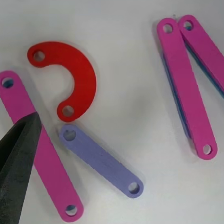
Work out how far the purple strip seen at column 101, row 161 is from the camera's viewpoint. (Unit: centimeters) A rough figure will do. 22 cm
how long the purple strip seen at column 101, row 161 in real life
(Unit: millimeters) 87 mm
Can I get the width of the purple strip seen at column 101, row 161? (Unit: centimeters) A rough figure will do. 2 cm
